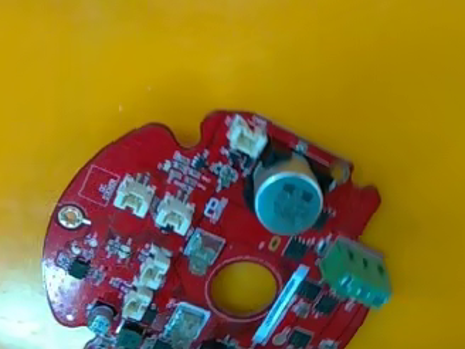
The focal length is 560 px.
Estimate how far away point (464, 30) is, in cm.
13.8
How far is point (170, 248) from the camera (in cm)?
14.8
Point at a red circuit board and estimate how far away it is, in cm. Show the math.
Pixel: (114, 248)
Edge pixels: (45, 237), (318, 268)
Apparent size = √((318 − 45)² + (268 − 237)²) = 275 px
Actual size ≈ 7.4 cm
Distance = focal length × actual size / apparent size = 560 × 7.4 / 275 = 15.1 cm
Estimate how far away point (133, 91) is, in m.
0.15
